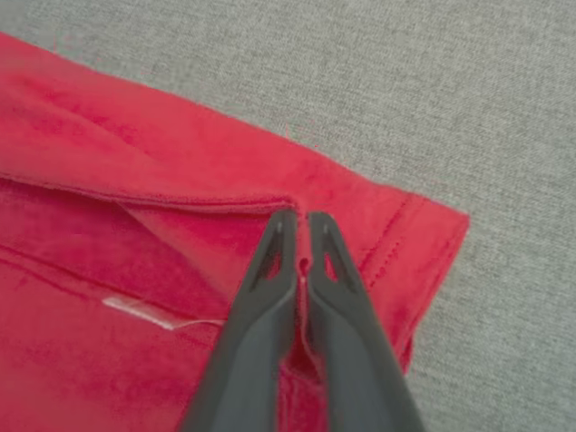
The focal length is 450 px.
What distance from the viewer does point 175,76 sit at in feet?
0.590

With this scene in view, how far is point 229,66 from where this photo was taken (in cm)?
17.9

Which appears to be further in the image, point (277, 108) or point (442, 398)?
point (277, 108)

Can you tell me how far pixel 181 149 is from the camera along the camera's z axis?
6.33 inches

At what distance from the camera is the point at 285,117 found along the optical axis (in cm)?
17.1

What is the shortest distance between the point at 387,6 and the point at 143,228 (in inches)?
5.29

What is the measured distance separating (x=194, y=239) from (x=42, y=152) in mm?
70

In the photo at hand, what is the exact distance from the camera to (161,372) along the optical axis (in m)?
0.151

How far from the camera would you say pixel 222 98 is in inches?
6.90

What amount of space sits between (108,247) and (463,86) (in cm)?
14.8

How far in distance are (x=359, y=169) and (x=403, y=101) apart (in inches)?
1.31

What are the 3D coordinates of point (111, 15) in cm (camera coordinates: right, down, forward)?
(-7.9, -8.9, 19.1)

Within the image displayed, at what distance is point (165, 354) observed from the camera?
0.500 feet

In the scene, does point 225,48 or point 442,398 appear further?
point 225,48

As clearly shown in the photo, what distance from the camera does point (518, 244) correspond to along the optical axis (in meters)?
0.153

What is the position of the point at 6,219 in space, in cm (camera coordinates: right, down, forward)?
(-11.0, 0.1, 17.2)

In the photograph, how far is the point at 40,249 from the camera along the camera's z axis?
0.168 metres

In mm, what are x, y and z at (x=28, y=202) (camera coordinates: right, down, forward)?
(-102, -5, 173)

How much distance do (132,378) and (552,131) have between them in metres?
0.173

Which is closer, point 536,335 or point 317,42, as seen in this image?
point 536,335
